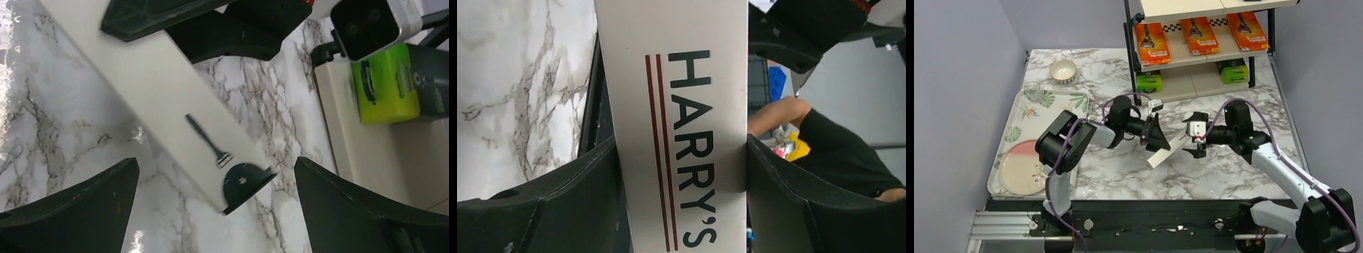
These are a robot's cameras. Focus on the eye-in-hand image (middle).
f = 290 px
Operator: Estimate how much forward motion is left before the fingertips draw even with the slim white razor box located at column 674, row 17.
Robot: Roughly 0.7 centimeters.
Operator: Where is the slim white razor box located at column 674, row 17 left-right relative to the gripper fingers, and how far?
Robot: Left: 0.2 centimeters.
